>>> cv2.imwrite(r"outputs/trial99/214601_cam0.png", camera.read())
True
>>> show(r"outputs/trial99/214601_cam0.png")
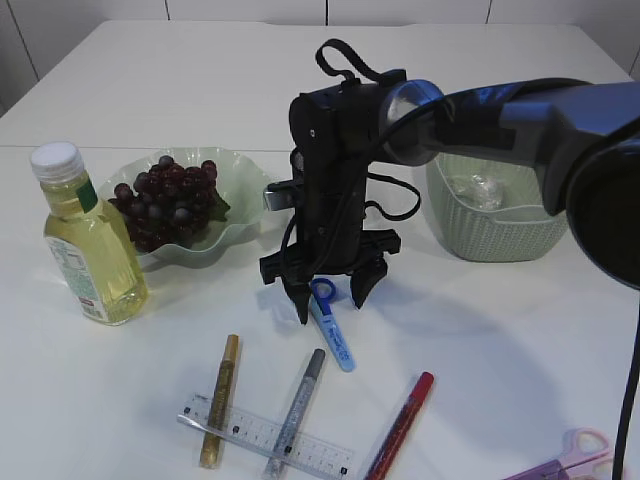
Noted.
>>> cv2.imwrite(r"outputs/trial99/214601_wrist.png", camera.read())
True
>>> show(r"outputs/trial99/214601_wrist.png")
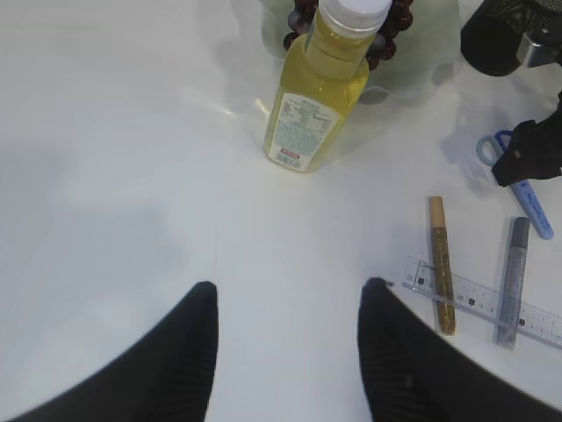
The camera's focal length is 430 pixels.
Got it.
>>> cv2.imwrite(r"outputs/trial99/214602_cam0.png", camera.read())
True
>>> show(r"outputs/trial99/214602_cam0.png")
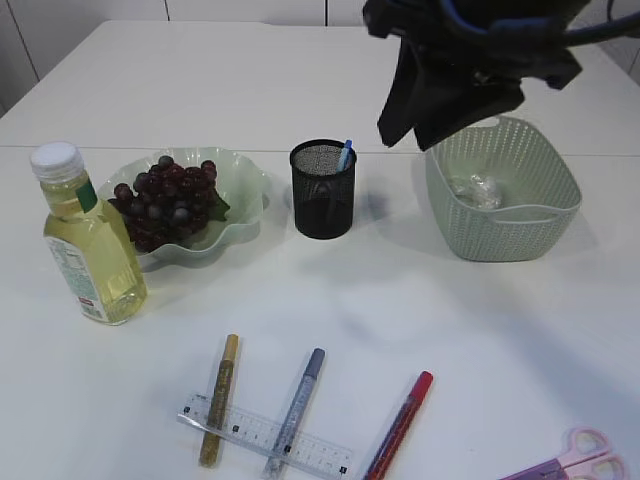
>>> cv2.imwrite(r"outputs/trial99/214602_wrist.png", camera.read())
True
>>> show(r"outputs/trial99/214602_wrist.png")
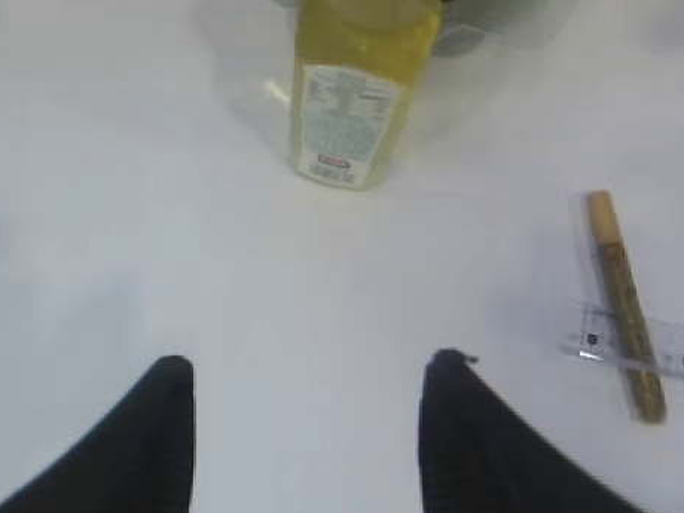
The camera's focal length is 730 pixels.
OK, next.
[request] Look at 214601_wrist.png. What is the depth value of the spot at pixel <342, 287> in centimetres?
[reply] The camera is 39.5 centimeters from the spot at pixel <342, 287>.
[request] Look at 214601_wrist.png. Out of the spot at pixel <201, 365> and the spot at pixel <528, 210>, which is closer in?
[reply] The spot at pixel <201, 365> is closest.
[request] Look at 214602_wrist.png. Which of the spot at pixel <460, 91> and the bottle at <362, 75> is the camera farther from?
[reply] That would be the spot at pixel <460, 91>.
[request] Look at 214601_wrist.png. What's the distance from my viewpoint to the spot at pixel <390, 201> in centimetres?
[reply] Roughly 43.1 centimeters.
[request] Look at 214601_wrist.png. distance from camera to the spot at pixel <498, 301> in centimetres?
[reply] I'd say 40.9 centimeters.
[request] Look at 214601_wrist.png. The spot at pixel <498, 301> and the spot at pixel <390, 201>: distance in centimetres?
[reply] Roughly 13.5 centimeters in a straight line.
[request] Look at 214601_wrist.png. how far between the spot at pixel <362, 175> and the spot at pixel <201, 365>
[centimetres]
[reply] I'd say 35.7 centimeters.
